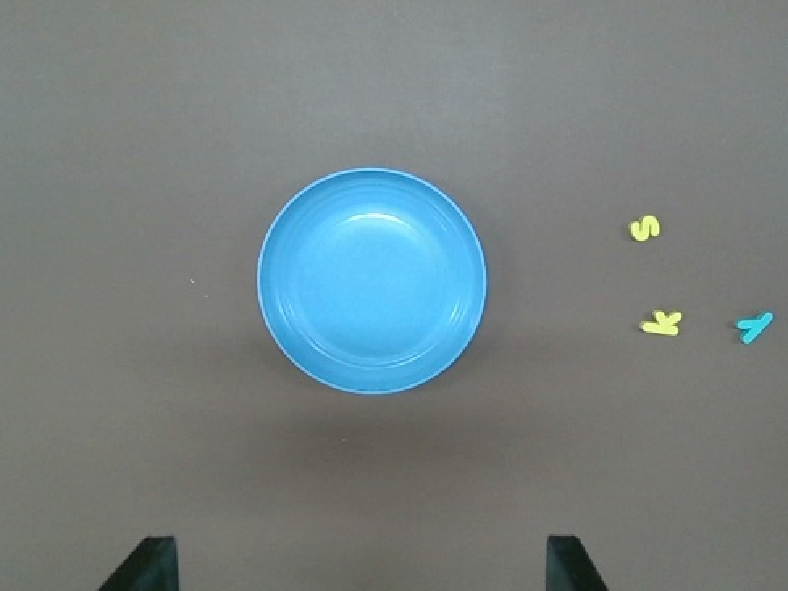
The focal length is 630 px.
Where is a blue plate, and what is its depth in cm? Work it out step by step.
Location: (372, 259)
Opposite edges: (257, 280), (485, 280)
Apparent size = 485 - 257 = 228 px
Physical size ~ 19.7 cm
Depth = focal length * physical size / apparent size = 630 * 19.7 / 228 = 54.4 cm
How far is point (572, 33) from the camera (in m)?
0.53
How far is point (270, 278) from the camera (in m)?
0.54
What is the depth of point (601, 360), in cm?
57.7
